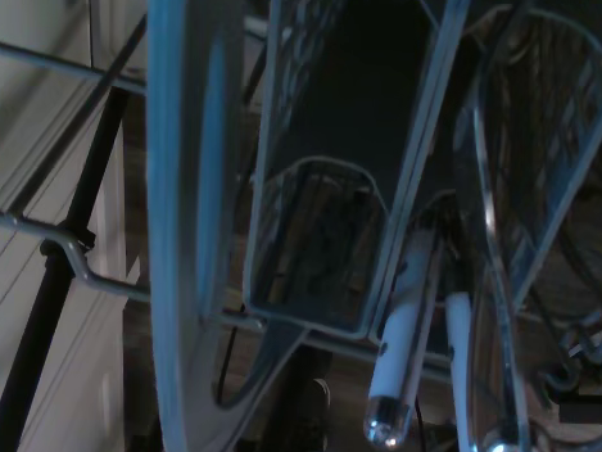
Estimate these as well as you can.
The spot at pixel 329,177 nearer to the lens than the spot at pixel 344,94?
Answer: No.
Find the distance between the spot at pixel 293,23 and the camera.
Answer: 20.7 cm.
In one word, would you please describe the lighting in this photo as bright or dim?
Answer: Dim
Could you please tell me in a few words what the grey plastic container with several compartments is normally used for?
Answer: Holding cutlery
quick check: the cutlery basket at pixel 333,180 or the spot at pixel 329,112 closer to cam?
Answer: The spot at pixel 329,112.
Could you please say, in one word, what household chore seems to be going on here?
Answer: Dishwashing
